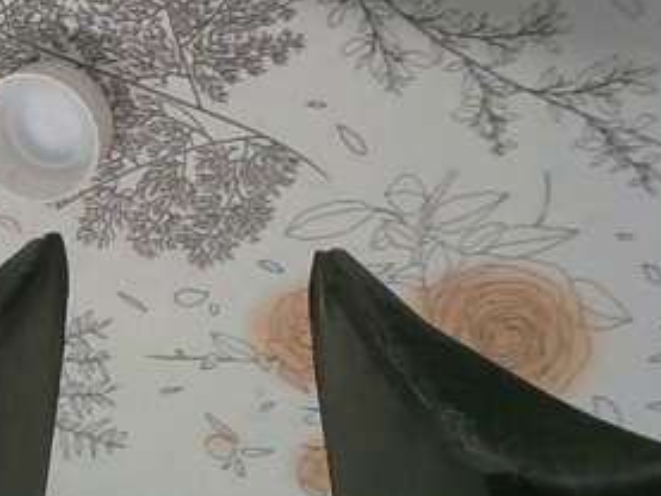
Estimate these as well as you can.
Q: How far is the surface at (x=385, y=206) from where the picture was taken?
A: 218 millimetres
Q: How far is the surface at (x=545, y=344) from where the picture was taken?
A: 230 millimetres
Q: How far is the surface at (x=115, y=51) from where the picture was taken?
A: 207 millimetres
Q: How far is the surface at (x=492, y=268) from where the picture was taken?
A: 222 millimetres
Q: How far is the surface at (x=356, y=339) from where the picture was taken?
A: 106 millimetres
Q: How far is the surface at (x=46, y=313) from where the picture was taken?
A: 122 millimetres
